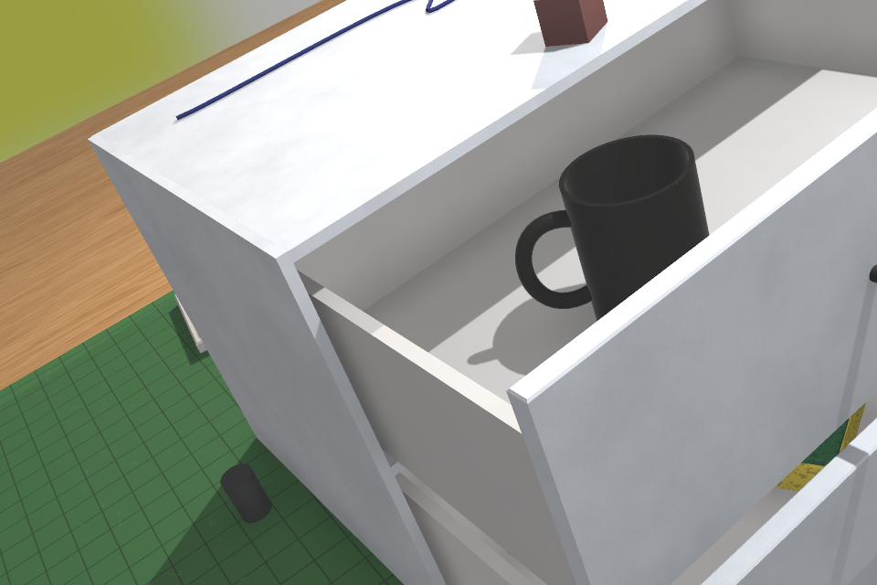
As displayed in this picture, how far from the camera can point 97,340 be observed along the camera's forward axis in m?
1.113

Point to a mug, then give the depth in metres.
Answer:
(622,228), 0.515 metres

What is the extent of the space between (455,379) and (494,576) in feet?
0.530

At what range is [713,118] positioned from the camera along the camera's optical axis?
0.749 meters

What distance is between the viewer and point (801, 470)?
612 millimetres

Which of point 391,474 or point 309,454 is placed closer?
point 391,474

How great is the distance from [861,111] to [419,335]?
0.354m

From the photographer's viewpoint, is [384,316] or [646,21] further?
[384,316]

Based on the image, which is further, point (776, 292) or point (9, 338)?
point (9, 338)

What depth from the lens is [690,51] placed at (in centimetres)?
78.8

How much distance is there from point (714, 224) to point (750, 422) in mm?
239

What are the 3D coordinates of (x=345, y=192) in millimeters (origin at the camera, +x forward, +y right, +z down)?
(500, -48, -51)

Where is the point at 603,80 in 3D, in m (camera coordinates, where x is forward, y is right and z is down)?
(0.745, 0.126, -0.162)

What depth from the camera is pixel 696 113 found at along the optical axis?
2.505ft

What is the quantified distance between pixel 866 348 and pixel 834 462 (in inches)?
2.21

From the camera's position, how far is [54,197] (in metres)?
4.009

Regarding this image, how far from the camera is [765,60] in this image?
801 mm

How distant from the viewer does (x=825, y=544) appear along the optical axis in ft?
1.522
